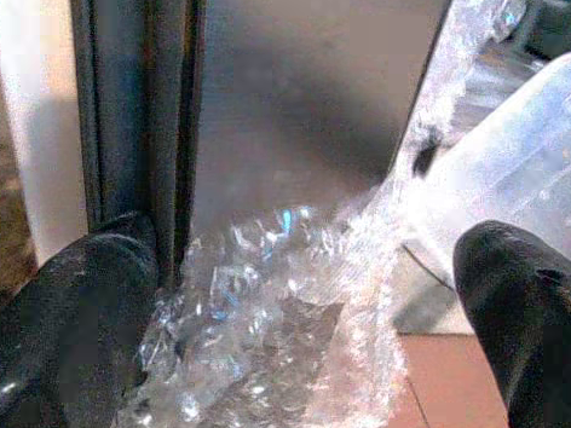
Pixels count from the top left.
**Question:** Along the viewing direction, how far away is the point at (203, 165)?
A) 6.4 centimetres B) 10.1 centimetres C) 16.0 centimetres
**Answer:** B

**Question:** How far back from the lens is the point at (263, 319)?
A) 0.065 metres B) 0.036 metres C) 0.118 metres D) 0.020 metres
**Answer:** C

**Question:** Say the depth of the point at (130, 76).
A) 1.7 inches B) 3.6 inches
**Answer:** B

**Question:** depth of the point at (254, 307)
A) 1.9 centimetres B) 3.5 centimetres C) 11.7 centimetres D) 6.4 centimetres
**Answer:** C

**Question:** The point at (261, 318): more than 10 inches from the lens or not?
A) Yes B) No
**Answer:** B

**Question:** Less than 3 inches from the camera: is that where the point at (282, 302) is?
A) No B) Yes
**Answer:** A

